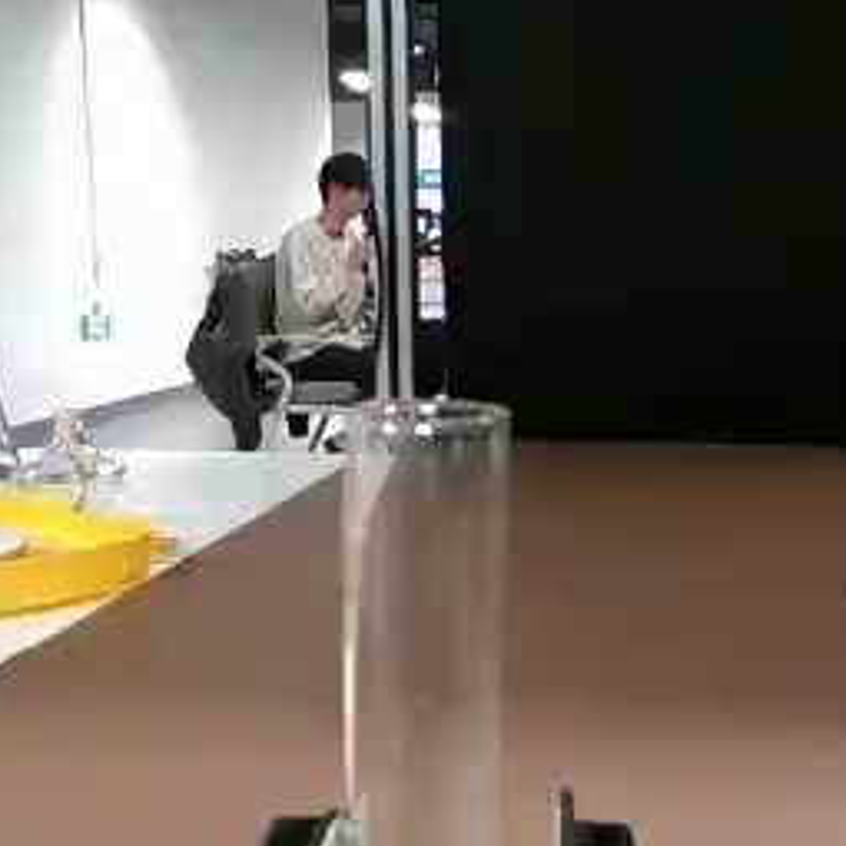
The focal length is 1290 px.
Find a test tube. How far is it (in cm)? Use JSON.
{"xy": [413, 844], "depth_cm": 13.9}
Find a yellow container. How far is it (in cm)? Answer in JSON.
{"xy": [81, 555], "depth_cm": 75.3}
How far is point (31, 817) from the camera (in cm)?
45.2
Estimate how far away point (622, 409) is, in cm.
133.7
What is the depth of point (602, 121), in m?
1.288
